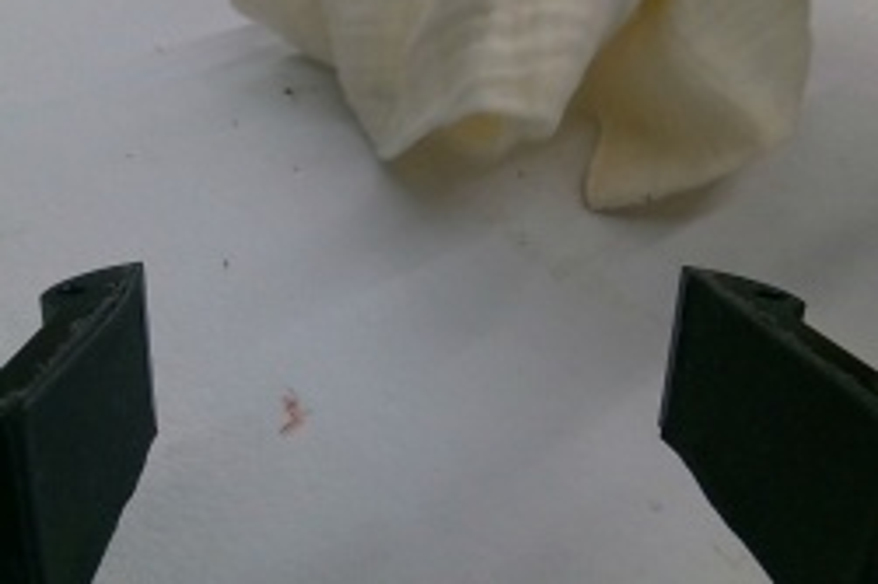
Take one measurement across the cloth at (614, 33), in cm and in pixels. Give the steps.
Physical span ≈ 17.2 cm
Opposite edges: (278, 33), (806, 33)
Span in pixels = 806 - 278 = 528 px
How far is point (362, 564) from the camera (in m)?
0.163
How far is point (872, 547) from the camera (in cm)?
6.8
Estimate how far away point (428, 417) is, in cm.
18.8
